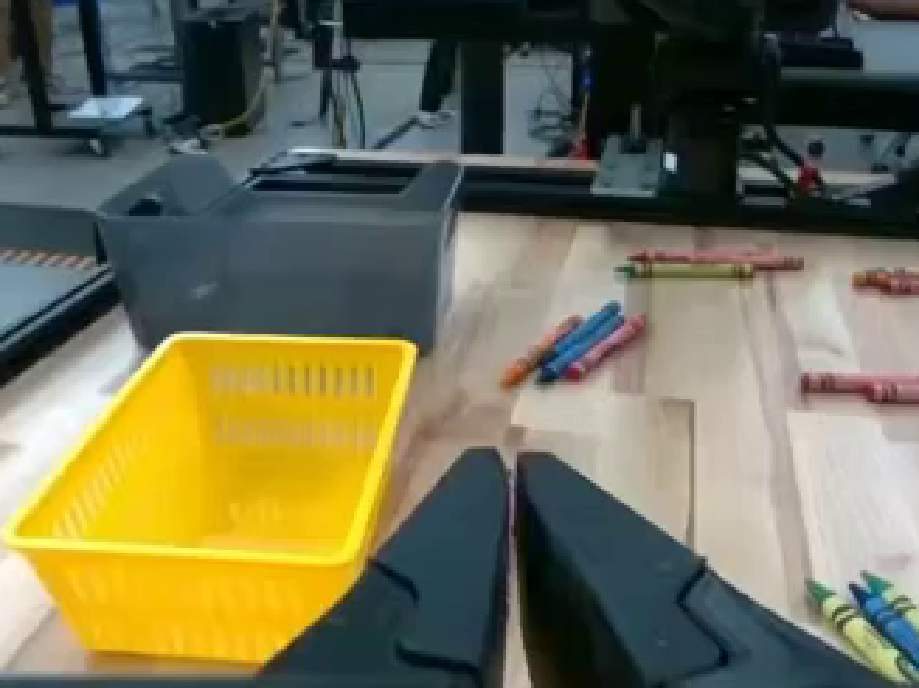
### How far must the end effector move forward until its tips are level with the grey bin near (274, 254)? A rough figure will do.
about 372 mm

### Give me the side offset to the grey bin near (274, 254), measured from the fingertips. A rough figure will do.
left by 94 mm

### How far forward is the yellow bin near (226, 560), measured from the fingertips along where the gripper points? A rough figure will do.
about 132 mm

### Checking alignment with the olive-yellow crayon near (836, 616): does the arm go left or right?
right

### To point the jaws dead-on at the yellow bin near (226, 560), how much should they move horizontally and vertically in the end effector's frame? A rough figure will do.
left by 71 mm, down by 100 mm

### Distance the end effector must still advance to draw level with the olive-yellow crayon near (836, 616)? A rough figure will do.
about 166 mm

